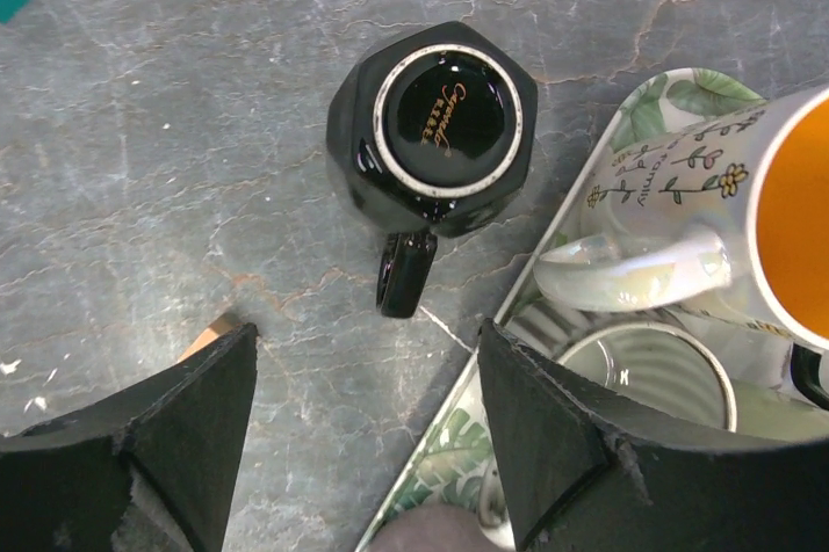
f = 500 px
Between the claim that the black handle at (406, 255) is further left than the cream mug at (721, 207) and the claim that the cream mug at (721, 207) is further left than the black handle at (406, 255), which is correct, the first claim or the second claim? the first claim
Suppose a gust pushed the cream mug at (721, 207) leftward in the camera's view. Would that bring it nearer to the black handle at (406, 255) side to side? yes
